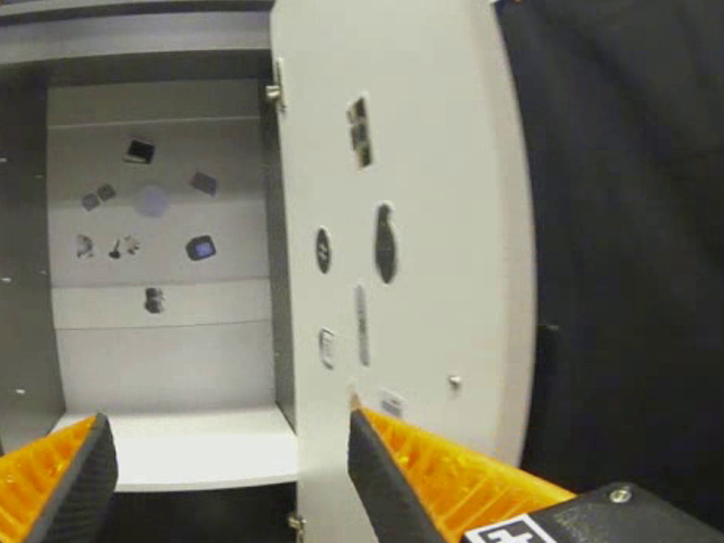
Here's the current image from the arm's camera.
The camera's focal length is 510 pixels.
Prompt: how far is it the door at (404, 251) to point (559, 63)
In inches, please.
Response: 44.3 inches or so.

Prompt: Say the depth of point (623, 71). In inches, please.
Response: The depth is 38.0 inches.

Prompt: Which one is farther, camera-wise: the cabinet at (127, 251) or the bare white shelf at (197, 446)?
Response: I think the cabinet.

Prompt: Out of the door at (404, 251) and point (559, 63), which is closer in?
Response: Should be the door at (404, 251).

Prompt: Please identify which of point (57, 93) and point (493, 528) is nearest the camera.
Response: That's point (493, 528).

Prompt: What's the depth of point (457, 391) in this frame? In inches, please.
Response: Looks like 9.0 inches.

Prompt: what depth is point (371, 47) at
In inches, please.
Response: Roughly 10.8 inches.

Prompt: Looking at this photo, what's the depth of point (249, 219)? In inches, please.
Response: The camera is 31.2 inches from point (249, 219).

